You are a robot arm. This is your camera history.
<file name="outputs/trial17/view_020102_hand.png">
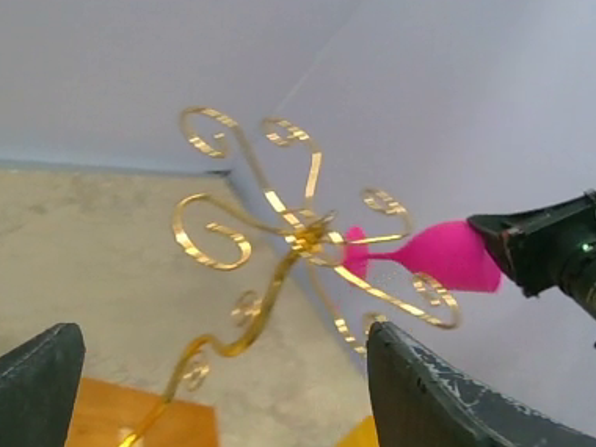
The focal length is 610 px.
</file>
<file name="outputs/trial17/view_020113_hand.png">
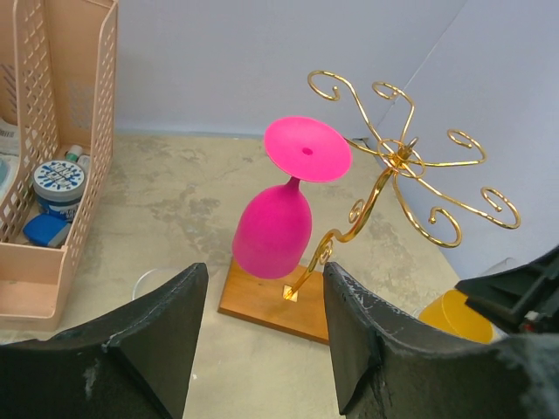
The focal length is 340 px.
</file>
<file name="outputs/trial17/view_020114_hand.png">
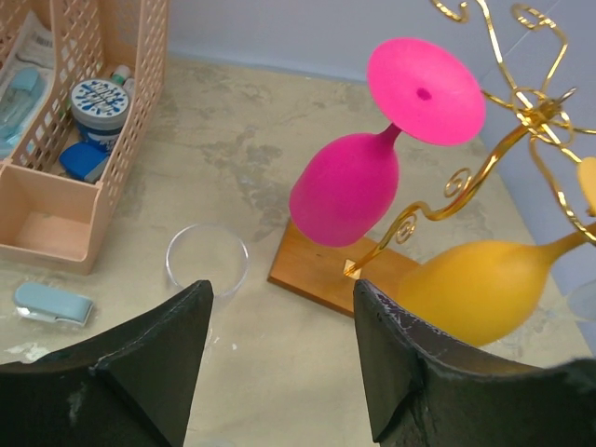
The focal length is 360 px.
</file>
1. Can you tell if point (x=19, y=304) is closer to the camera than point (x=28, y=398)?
no
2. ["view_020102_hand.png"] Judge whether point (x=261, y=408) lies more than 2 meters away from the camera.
no
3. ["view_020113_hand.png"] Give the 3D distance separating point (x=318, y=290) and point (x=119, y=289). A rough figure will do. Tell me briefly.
About 0.31 meters.
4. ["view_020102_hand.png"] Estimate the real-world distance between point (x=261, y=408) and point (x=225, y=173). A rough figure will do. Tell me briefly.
Straight line: 0.50 meters.
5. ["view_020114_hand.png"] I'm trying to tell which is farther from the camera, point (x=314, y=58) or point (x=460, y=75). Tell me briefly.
It would be point (x=314, y=58).
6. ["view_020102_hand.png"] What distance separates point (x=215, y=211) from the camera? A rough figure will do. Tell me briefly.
Close to 1.01 meters.
